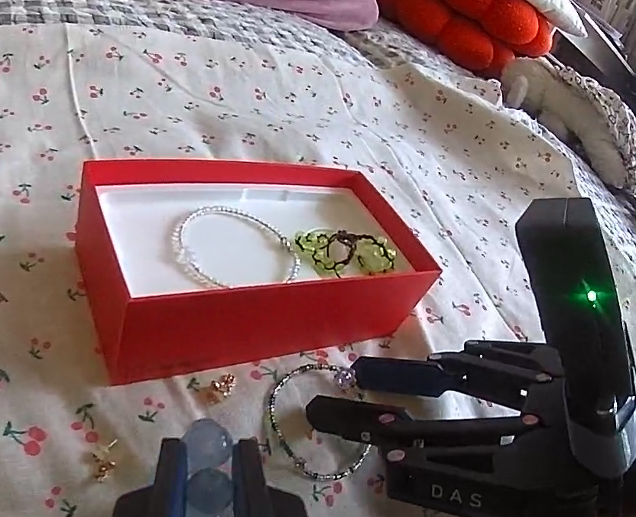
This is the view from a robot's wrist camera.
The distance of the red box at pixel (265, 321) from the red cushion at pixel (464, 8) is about 36.5 inches.
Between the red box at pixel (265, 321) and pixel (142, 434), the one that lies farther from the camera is the red box at pixel (265, 321).
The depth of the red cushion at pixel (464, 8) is 34.0 inches.
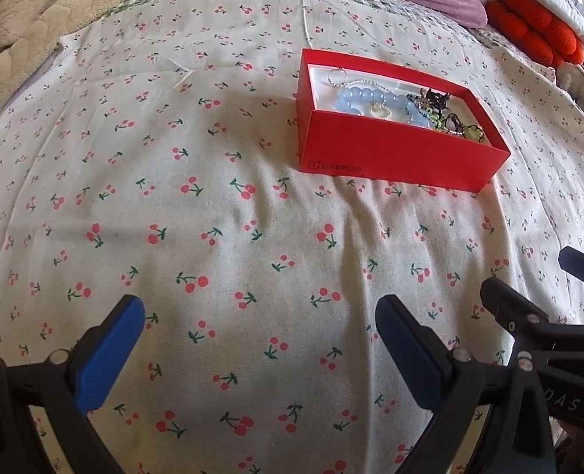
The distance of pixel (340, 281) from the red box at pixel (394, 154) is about 3.8 inches.
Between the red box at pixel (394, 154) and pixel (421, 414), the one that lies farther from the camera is the red box at pixel (394, 154).
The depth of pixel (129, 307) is 3.4 inches.
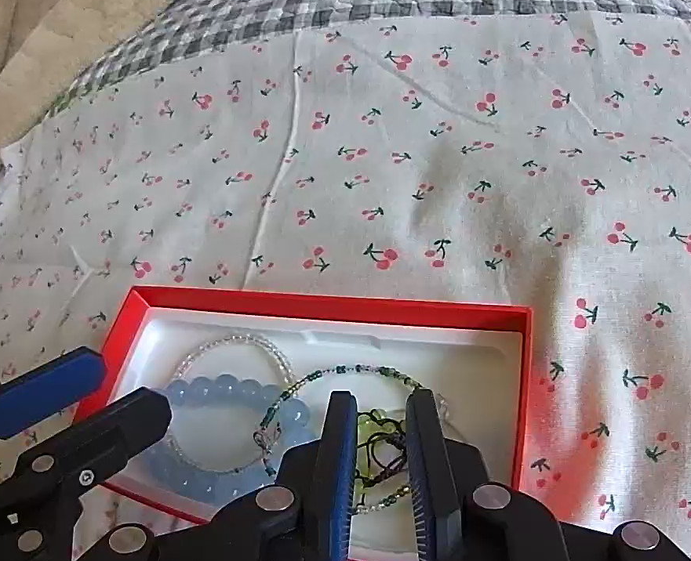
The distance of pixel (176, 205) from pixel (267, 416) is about 7.5 inches.
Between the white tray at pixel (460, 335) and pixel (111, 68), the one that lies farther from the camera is pixel (111, 68).
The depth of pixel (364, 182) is 10.9 inches.
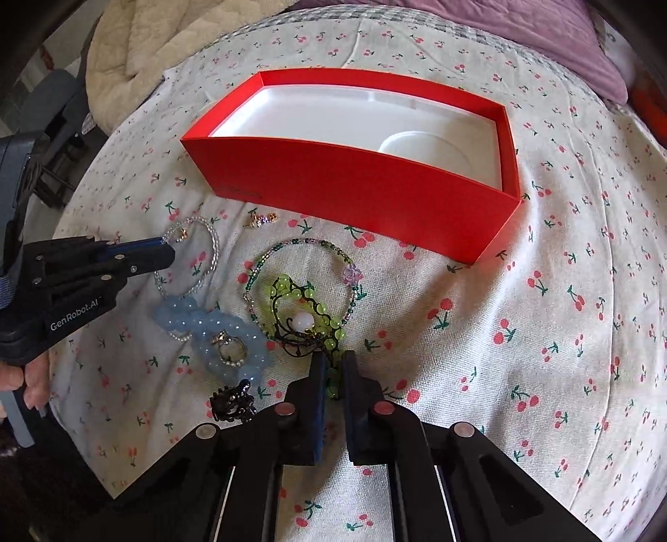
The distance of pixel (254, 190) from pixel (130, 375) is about 6.0 inches.
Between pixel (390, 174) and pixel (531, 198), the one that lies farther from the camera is pixel (531, 198).
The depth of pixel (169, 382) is 5.0 inches.
